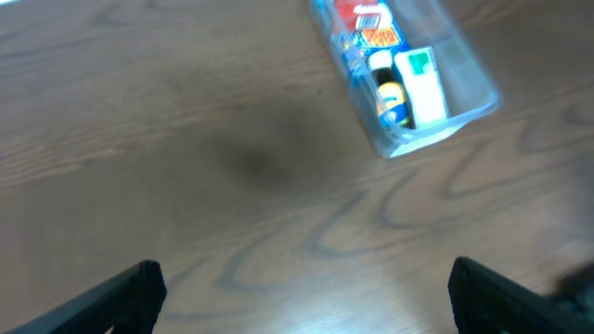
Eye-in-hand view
Input: Distance of the point at (465, 272) from the lens? Use a full sentence.
Output: Seen from the camera, the point at (465, 272) lies at a depth of 8.7cm.
Input: does the camera sit more than 21cm from the point at (417, 295)
Output: Yes.
Input: From the camera, how far is the point at (541, 249)? Use a full sentence.
Output: The point at (541, 249) lies at roughly 38.0cm from the camera.
Input: Are the camera and the point at (319, 48) separated by more than 20cm?
Output: Yes.
Input: In this picture, how far from the camera is the point at (7, 183)? Use a full sentence.
Output: The distance between the lens and the point at (7, 183) is 41.0cm.
Input: Estimate the camera's range to the point at (38, 240). Use a full sentence.
Output: The estimated depth of the point at (38, 240) from the camera is 38.5cm.
Input: Does the point at (45, 135) sit beyond the 20cm mark from the camera?
Output: Yes.
Input: Find the distance between the point at (319, 48) and the point at (465, 272). Use a full sentence.
Output: The estimated distance from the point at (465, 272) to the point at (319, 48) is 45.1cm.
